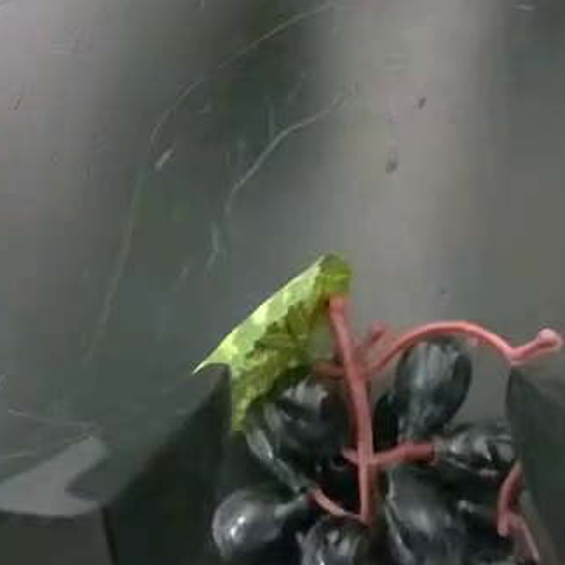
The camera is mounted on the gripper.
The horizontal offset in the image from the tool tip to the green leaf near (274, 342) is 0.021 metres left.
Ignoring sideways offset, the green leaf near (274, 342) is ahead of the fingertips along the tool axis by 0.023 metres.
